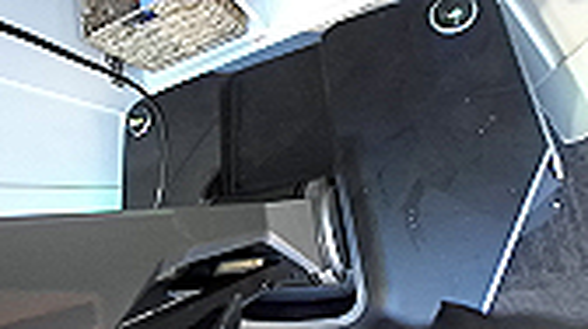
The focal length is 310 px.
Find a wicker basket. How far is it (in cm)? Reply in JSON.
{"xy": [155, 36], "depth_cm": 68.3}
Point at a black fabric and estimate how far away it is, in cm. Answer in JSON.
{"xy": [278, 124], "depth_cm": 50.9}
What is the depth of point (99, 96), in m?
0.708
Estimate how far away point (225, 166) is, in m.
0.505
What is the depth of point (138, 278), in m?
0.132
